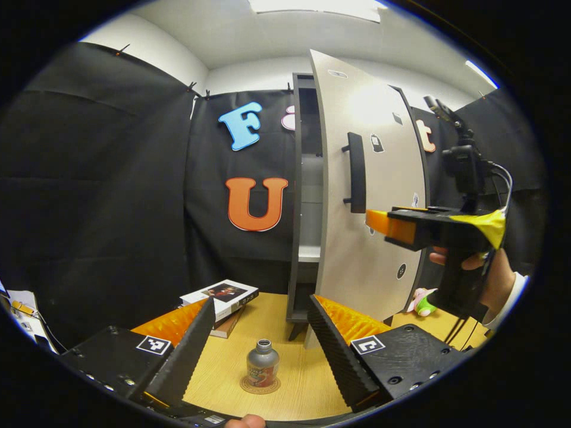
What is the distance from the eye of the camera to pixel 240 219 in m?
0.88

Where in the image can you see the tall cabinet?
(304,196)

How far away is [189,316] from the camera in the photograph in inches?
3.96

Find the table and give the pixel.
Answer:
(292, 380)

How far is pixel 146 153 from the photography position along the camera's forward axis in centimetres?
64.1

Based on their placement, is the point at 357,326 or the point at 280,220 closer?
the point at 357,326

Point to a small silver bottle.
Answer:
(262, 364)

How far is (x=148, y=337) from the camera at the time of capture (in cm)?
5.9

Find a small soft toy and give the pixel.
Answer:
(423, 303)

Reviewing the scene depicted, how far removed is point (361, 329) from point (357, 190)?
216mm

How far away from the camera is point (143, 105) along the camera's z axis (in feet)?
1.81

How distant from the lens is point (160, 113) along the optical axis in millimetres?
658

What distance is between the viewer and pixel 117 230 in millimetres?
544

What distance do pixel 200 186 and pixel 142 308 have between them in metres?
0.76

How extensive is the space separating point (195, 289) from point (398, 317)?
101.4 centimetres

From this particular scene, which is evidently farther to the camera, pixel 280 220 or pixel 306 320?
pixel 280 220

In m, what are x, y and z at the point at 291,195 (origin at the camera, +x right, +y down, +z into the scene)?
(0.027, -0.098, 0.871)

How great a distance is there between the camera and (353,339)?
7.9cm

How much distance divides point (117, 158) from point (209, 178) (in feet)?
1.58

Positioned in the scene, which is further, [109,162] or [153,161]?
[153,161]

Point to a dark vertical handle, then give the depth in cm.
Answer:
(357, 173), 26.1 cm

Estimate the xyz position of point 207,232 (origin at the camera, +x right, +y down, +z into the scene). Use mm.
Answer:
(-388, 107, 886)
